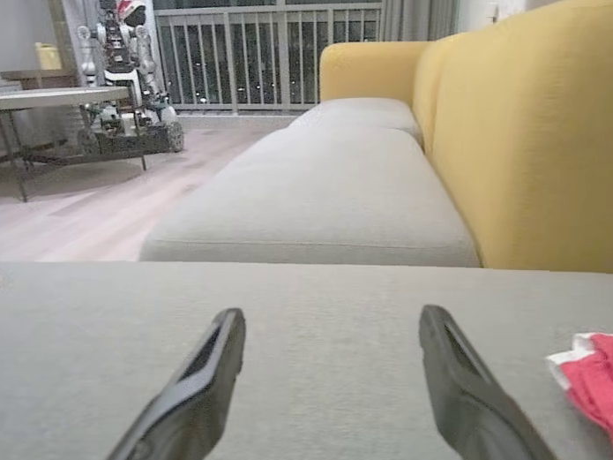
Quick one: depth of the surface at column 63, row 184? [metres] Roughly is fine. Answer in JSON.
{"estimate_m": 2.48}

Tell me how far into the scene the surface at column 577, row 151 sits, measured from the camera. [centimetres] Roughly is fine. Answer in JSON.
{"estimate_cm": 56}

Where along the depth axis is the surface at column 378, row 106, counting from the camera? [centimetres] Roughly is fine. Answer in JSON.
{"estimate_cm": 243}

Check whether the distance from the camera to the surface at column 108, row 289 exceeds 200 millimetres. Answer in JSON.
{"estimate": true}

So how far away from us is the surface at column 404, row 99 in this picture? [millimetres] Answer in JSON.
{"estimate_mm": 2864}

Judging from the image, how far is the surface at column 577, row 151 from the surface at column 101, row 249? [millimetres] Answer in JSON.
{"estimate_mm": 1512}

